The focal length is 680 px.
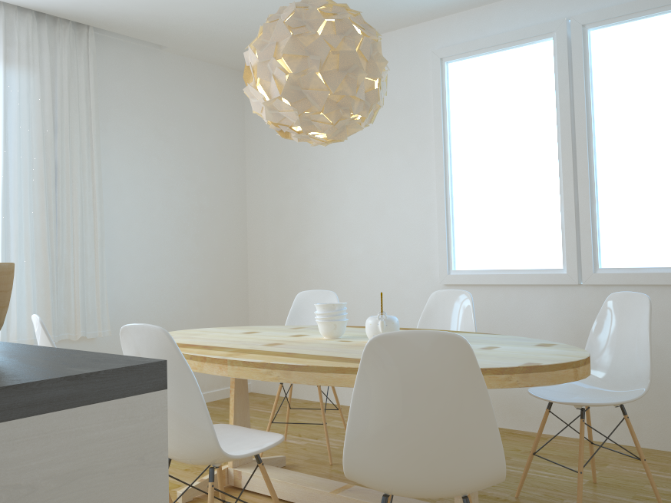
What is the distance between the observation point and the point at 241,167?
5.72m

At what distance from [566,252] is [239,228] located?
2.77 metres

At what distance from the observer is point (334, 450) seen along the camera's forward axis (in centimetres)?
391

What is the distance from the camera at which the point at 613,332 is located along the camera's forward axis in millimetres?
3112

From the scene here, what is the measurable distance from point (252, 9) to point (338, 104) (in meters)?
1.91

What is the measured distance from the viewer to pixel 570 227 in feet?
13.0

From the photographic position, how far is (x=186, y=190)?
17.3 feet

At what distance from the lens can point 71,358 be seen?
1002 millimetres

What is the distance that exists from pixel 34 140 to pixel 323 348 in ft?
8.55

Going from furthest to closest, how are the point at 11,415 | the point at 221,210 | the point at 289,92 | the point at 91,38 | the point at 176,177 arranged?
the point at 221,210
the point at 176,177
the point at 91,38
the point at 289,92
the point at 11,415

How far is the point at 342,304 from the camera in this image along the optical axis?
3.08 m

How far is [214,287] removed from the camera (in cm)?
546

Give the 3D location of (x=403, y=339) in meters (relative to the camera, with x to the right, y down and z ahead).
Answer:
(0.17, 0.22, 1.71)

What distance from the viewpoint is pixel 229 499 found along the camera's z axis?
3169mm

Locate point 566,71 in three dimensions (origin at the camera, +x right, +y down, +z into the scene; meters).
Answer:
(1.37, -1.07, 3.95)

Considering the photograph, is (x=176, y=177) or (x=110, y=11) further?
(x=176, y=177)

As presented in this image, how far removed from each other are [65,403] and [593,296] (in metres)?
3.58

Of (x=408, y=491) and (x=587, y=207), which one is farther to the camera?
(x=587, y=207)

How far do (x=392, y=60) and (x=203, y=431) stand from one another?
11.2ft

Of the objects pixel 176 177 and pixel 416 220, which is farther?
pixel 176 177

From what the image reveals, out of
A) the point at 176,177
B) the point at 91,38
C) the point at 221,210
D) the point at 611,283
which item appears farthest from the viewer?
the point at 221,210

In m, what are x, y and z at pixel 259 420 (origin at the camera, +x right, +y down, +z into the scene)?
(-0.52, 1.15, 4.71)

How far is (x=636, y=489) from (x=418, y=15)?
311 centimetres
